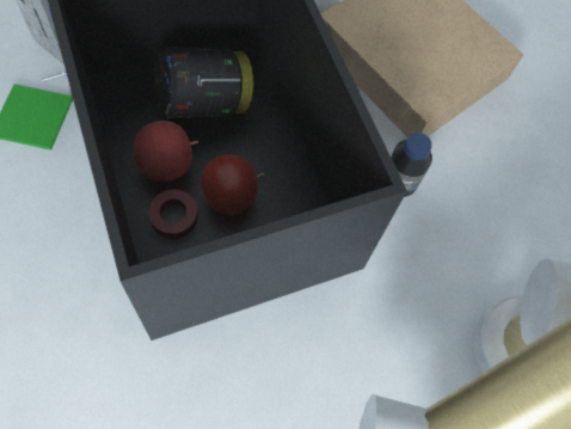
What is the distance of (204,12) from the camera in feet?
2.70

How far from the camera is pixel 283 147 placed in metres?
0.83

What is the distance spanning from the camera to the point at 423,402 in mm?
724

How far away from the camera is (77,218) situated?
779mm

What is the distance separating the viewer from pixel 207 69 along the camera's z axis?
0.76 meters

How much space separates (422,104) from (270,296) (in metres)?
0.31

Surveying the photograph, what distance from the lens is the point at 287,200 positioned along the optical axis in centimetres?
80.5

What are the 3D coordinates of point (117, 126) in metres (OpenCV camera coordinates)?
(-0.218, -0.115, 0.829)

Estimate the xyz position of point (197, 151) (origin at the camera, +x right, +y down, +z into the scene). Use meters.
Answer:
(-0.113, -0.082, 0.823)

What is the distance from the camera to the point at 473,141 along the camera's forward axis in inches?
33.91

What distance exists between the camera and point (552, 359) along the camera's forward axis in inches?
17.33

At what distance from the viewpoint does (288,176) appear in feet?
2.68

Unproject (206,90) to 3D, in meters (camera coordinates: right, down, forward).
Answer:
(-0.095, -0.149, 0.762)
